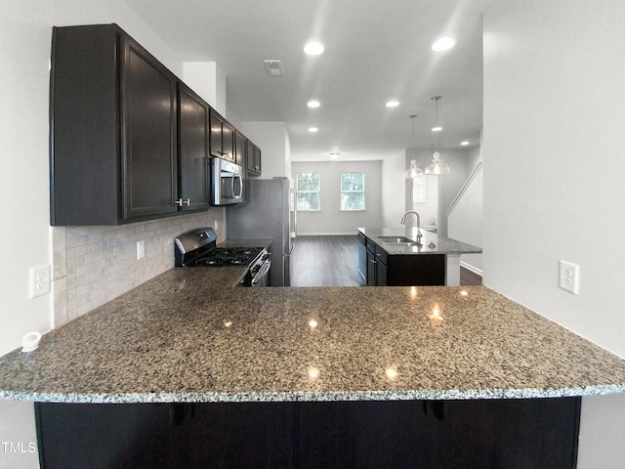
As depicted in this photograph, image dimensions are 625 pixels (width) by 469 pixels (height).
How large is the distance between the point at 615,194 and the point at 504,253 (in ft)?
2.28

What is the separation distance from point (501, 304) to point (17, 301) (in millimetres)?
1973

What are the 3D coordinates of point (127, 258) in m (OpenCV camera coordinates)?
(-1.07, 0.14, 1.97)

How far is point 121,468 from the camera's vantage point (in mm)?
1158

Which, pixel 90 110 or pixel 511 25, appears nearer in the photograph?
pixel 90 110

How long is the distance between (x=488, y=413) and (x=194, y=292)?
149cm

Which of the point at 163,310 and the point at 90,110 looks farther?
the point at 163,310

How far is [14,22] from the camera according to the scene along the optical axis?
3.95 ft

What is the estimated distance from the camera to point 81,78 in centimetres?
133

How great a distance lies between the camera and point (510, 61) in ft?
5.44

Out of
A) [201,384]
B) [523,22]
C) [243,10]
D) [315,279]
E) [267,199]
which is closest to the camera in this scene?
[201,384]

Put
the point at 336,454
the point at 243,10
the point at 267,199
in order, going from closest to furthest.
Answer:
1. the point at 336,454
2. the point at 243,10
3. the point at 267,199

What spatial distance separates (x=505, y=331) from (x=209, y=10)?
2.35 m

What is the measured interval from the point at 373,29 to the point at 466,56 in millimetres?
999

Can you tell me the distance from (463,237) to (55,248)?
21.2ft

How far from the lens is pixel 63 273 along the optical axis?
1.44m

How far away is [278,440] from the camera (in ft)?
3.83

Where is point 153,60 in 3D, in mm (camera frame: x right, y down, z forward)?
(-764, -840, 1648)

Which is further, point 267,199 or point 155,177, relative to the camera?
point 267,199

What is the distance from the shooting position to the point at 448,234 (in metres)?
7.07

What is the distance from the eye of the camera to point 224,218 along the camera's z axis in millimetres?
4203

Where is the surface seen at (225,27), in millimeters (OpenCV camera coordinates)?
(-595, -1405, 2328)

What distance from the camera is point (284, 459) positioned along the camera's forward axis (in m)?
1.17
